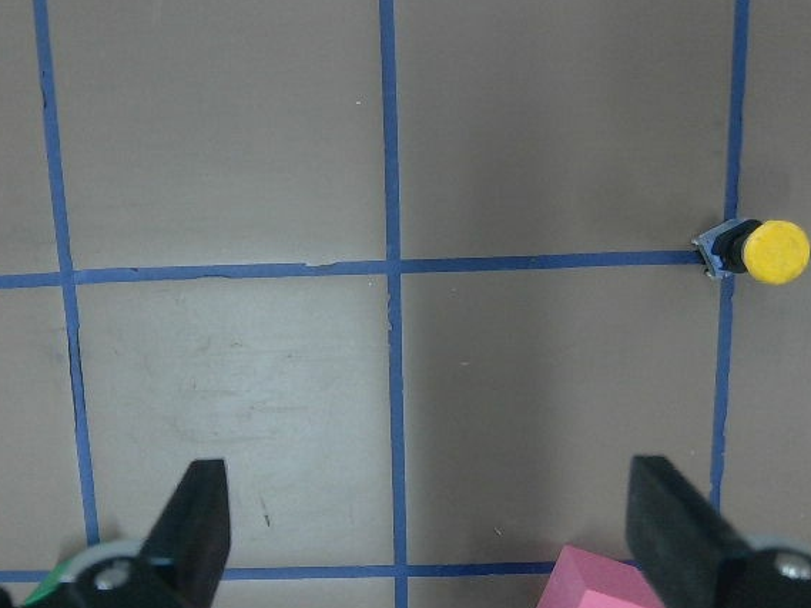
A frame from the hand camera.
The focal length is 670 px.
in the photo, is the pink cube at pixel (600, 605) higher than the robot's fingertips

no

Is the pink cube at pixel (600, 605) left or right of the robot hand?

right

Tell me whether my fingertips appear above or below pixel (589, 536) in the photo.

above

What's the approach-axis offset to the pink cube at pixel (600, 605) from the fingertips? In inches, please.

around 10 inches

